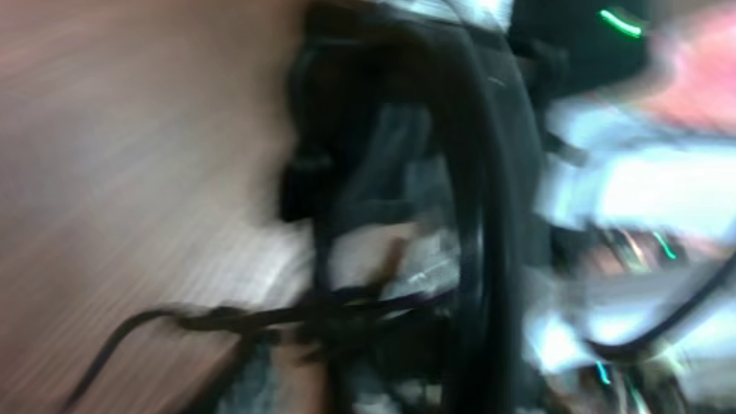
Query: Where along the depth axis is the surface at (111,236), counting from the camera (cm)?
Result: roughly 32.0 centimetres
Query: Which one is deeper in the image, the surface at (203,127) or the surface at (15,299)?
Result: the surface at (203,127)
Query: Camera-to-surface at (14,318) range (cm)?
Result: roughly 26.7 centimetres
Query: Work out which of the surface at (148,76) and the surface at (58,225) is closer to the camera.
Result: the surface at (58,225)
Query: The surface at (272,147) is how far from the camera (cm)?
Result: roughly 46.9 centimetres
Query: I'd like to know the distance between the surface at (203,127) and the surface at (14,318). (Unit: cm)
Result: roughly 19.3 centimetres
